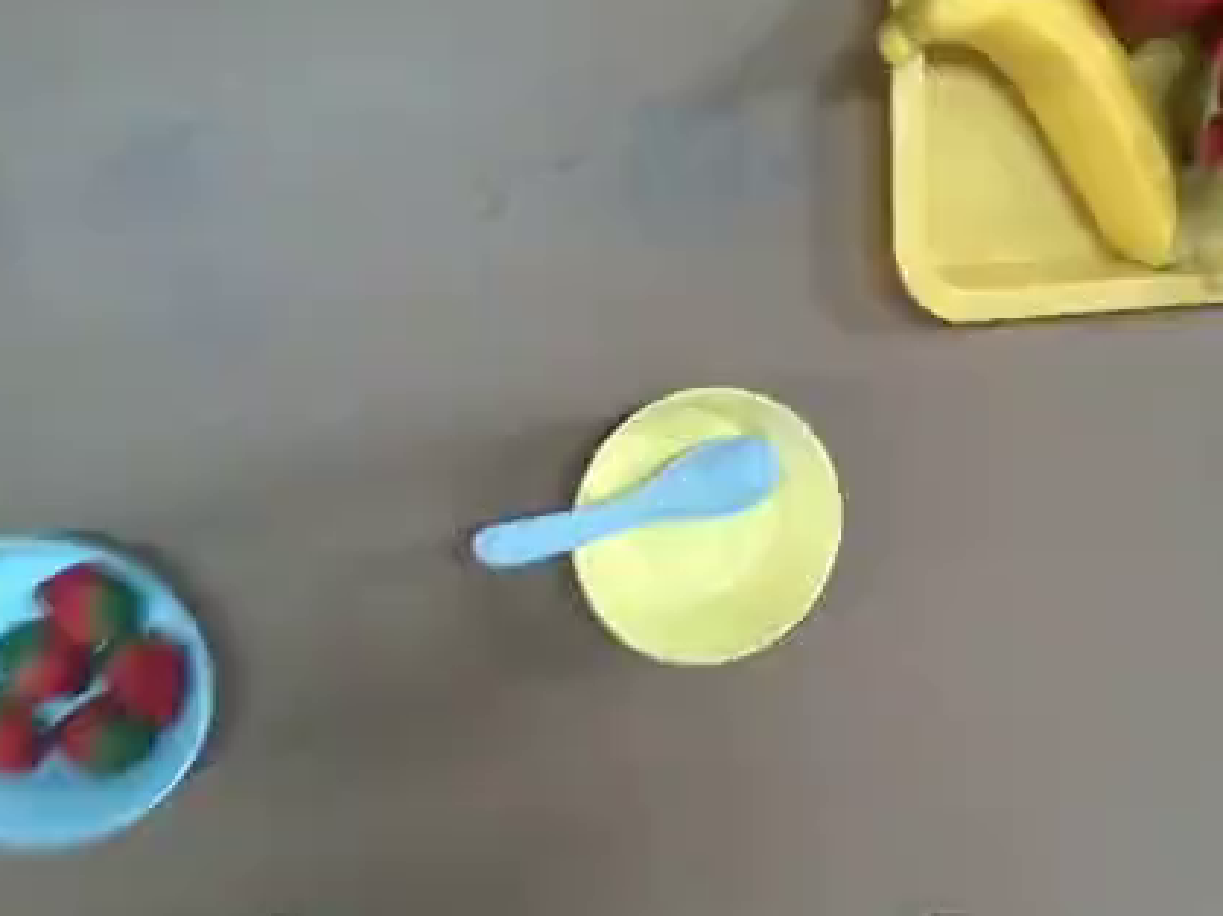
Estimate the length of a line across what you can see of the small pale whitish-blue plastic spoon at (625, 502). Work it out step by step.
Physical size ≈ 13.9 cm
Endpoints: (474, 540), (777, 465)
Size in the image = sqrt((777 - 474)^2 + (540 - 465)^2) = 312 px
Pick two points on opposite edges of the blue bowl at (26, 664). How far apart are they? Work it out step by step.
Physical size ≈ 11.8 cm
Endpoints: (26, 538), (26, 850)
Size in the image = 850 - 538 = 312 px
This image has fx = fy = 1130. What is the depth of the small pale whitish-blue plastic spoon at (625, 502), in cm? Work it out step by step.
Depth = focal length * physical size / size in the image = 1130 * 13.9 / 312 = 50.3 cm
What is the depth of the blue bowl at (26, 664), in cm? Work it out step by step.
Depth = focal length * physical size / size in the image = 1130 * 11.8 / 312 = 42.7 cm
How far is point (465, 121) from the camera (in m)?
0.449
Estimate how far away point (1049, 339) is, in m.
0.553
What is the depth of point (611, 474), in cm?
47.8
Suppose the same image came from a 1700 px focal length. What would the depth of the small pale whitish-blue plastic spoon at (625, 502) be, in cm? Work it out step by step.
Depth = focal length * physical size / size in the image = 1700 * 13.9 / 312 = 75.7 cm
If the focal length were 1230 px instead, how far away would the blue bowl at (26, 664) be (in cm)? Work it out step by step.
Depth = focal length * physical size / size in the image = 1230 * 11.8 / 312 = 46.5 cm
